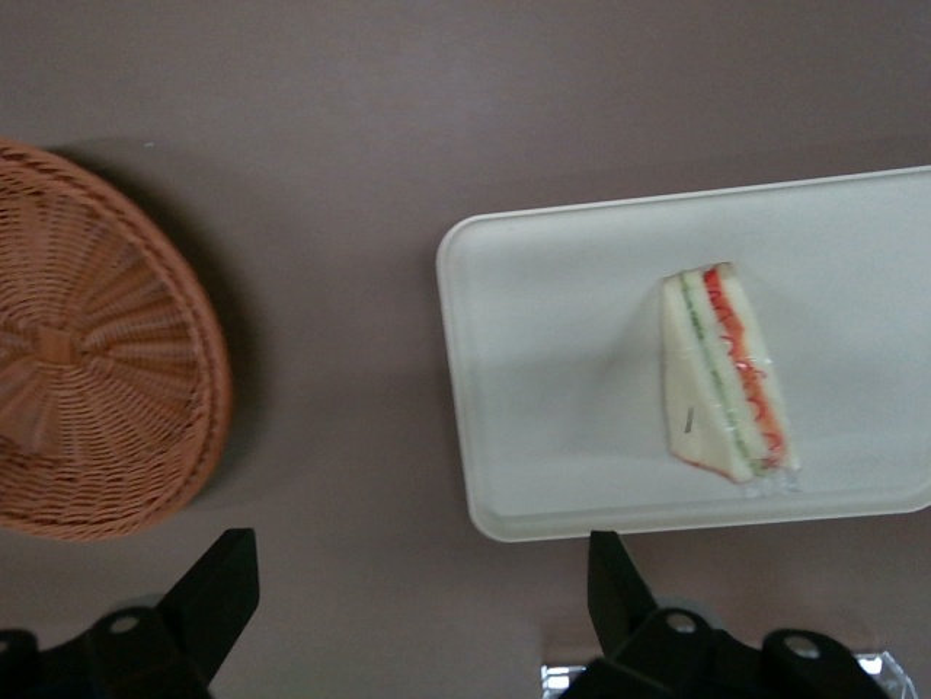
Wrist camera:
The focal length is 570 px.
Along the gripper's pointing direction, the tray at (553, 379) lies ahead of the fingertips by 26.2 cm.
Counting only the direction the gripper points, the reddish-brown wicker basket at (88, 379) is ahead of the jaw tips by 27.0 cm.
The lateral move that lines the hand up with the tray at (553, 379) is 7.7 cm to the right.
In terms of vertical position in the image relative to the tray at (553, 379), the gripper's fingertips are further down.
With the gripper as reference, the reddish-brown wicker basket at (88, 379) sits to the left.
